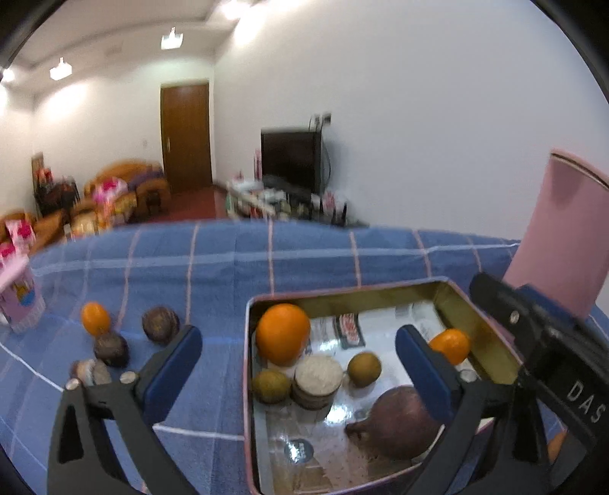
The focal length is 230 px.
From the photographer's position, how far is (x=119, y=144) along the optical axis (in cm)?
266.9

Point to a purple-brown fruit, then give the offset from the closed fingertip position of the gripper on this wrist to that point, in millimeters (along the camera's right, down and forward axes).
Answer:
(396,423), offset (51, 49, -39)

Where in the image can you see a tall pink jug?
(567,244)

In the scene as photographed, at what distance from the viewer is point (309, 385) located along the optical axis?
0.13 meters

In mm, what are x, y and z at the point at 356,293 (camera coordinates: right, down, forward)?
(52, 29, 202)

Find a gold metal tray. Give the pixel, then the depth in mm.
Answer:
(491, 335), 139 mm

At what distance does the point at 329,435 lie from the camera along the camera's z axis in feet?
0.41

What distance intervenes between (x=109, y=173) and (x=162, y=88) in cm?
170.1

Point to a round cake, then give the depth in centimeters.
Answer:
(318, 381), 13.6 centimeters

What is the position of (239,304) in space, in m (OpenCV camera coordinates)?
(-0.058, 0.043, 0.223)

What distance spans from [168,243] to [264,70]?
2.44 meters

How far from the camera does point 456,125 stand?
0.70 metres

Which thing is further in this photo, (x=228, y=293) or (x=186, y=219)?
(x=186, y=219)

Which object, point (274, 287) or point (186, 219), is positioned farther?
point (186, 219)

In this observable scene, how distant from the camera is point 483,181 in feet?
2.25

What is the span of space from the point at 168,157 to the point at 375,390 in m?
4.35

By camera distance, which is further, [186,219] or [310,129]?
[186,219]

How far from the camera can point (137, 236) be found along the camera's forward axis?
250mm

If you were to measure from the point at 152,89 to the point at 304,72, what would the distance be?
314.4 centimetres

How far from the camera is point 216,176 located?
393.0cm

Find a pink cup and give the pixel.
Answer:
(19, 301)

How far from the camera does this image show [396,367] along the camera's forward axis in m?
0.17
